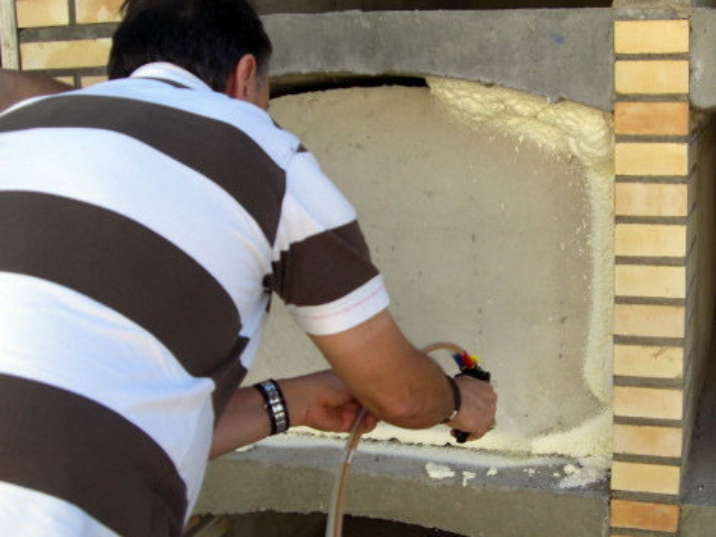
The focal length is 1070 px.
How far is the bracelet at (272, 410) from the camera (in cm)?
134.0
